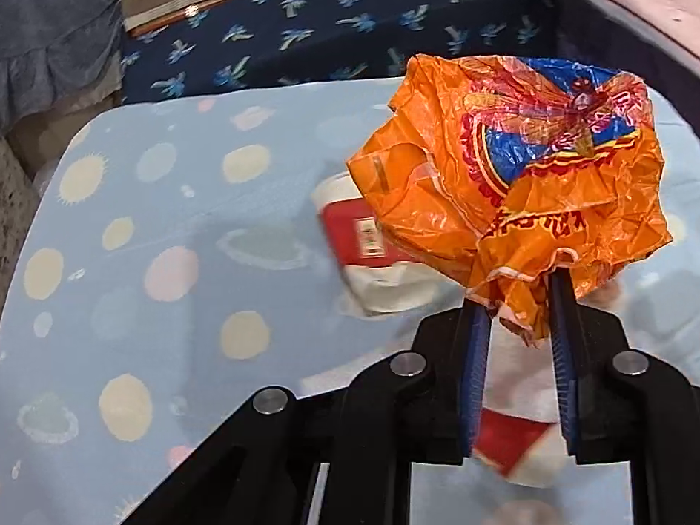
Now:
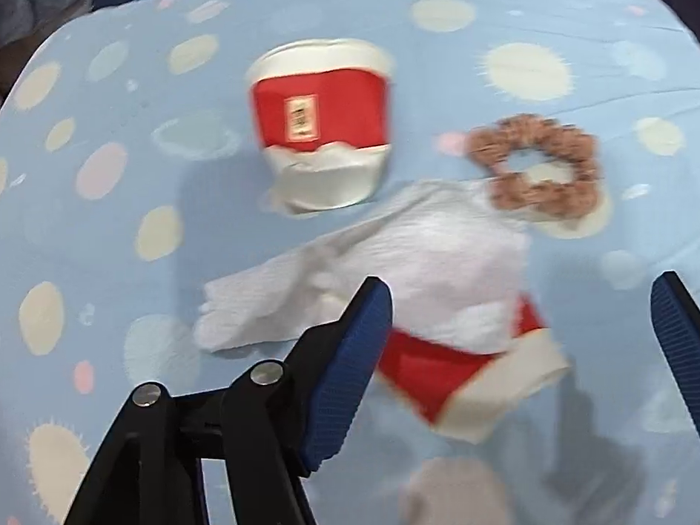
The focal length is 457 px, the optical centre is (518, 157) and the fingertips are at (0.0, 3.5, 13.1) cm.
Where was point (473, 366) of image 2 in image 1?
[539, 432]
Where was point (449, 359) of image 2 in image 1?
[520, 427]
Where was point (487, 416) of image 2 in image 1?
[549, 469]
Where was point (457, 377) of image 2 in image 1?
[528, 441]
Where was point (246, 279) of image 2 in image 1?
[339, 373]
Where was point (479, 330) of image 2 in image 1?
[542, 407]
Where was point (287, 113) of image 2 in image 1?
[357, 233]
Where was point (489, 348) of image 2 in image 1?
[550, 418]
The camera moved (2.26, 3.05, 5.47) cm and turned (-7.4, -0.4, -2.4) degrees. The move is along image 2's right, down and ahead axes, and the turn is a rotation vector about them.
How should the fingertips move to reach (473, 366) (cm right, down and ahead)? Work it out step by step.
In image 1: (539, 432)
Lens distortion: too large to triangulate
Depth by eye: about 14.9 cm
Right of the camera: about -1.6 cm
Down from the camera: about 7.4 cm
Offset = (right, down, depth) - fingertips = (-1.6, 7.4, 14.9) - (0.0, 3.5, 13.1) = (-1.6, 3.9, 1.8) cm
Between the fingers? no
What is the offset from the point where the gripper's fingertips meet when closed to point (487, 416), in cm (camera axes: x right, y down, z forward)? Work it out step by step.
In image 1: (549, 469)
Lens distortion: too large to triangulate
Depth by eye: about 14.3 cm
Right of the camera: about -1.1 cm
Down from the camera: about 9.2 cm
Offset = (right, down, depth) - fingertips = (-1.1, 9.2, 14.3) - (0.0, 3.5, 13.1) = (-1.1, 5.7, 1.2) cm
Between the fingers? no
